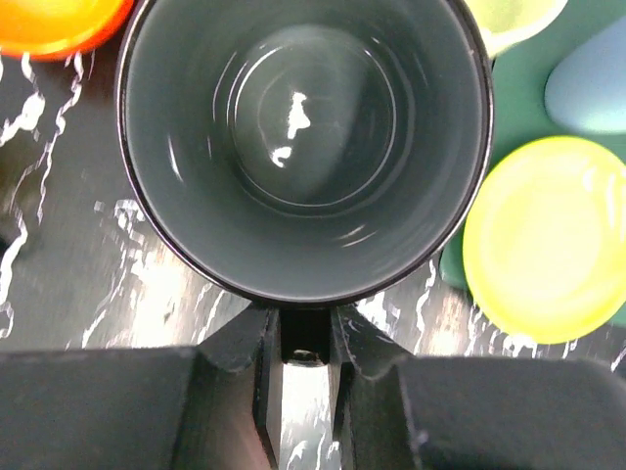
**Question:** how far pixel <539, 232> from pixel <261, 375>
(in cm) Roughly is fine. Say it as you would aloud.
**Answer:** twenty-nine centimetres

**Question:** How far off is pixel <348, 25> from pixel <152, 254>? (in cm) Roughly is fine. Say it as you would aloud.
**Answer:** twenty-one centimetres

**Question:** depth of pixel <152, 254>
(in cm) Roughly is fine. Say it as you would aloud.
**Answer:** twenty-six centimetres

**Question:** Which of pixel <261, 375> or pixel <348, 25> is the shorter distance from the camera?
**Answer:** pixel <261, 375>

**Question:** Distance of pixel <159, 97> from the lens? (in cm) Roughly is fine. Say it as you would aloud.
**Answer:** ten centimetres

